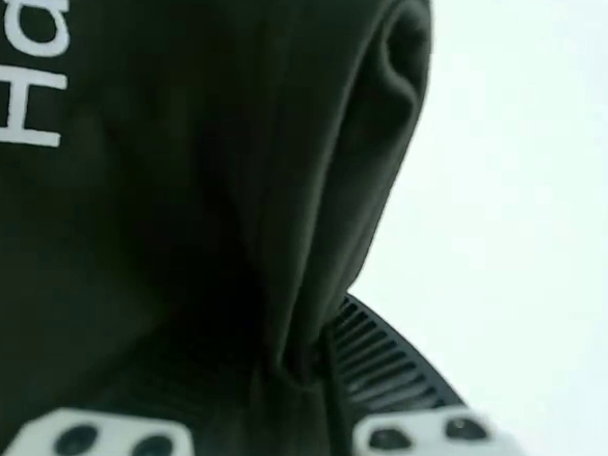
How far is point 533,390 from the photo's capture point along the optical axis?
0.583ft

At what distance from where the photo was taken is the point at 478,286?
0.555 ft

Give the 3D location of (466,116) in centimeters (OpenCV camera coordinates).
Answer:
(5.8, -4.0, 16.7)

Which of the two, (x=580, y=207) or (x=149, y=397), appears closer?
(x=149, y=397)

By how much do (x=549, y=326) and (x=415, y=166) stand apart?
8.5 cm

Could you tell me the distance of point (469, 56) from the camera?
0.168 m

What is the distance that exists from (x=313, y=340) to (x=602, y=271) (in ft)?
0.474

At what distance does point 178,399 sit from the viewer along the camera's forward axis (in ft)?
0.282

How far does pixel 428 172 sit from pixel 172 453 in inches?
4.79

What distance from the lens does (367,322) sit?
0.109 m

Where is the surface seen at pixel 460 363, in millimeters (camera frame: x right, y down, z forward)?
(55, 48, 166)

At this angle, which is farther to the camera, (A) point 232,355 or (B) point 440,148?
(B) point 440,148

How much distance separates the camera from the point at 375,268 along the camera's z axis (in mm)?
153

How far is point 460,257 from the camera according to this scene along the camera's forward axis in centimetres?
16.6

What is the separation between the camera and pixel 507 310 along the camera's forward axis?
0.174m

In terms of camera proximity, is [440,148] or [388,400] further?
[440,148]

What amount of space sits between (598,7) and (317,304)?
0.600 feet
